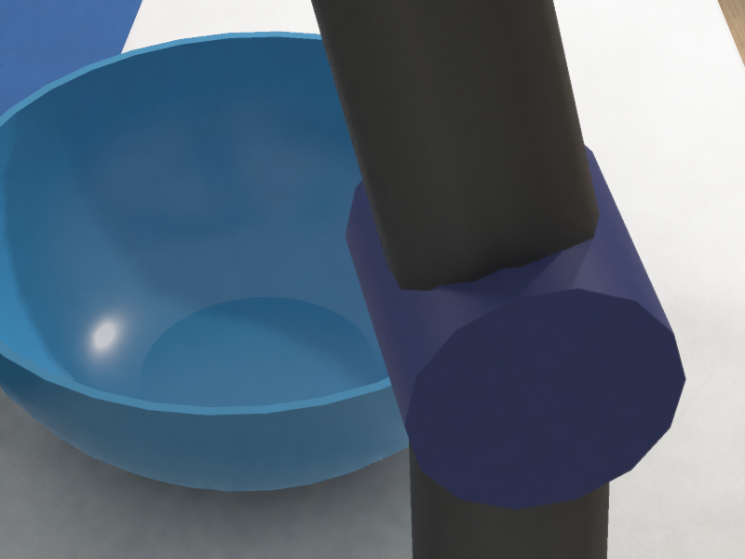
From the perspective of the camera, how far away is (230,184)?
832mm

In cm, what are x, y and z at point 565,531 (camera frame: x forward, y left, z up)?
(55.1, -4.0, -5.2)

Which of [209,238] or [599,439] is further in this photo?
[209,238]

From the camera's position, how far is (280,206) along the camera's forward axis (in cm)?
83.2

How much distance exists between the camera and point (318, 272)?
825mm

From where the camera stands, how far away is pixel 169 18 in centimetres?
94.8

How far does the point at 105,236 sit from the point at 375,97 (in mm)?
349

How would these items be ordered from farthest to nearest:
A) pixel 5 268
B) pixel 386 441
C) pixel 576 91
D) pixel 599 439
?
pixel 576 91 > pixel 5 268 > pixel 386 441 > pixel 599 439

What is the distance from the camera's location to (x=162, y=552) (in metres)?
0.74

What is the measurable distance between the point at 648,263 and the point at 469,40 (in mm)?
373

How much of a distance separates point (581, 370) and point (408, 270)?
3.8cm

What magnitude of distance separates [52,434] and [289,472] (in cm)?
9.9

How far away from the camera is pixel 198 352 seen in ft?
2.63

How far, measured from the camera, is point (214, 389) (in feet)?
2.58

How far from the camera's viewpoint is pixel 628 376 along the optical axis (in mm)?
514

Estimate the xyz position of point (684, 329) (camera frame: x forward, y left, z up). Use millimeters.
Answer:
(809, -94, -15)

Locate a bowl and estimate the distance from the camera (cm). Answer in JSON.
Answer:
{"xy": [192, 266], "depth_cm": 82.6}

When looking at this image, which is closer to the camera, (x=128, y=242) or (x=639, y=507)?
(x=639, y=507)
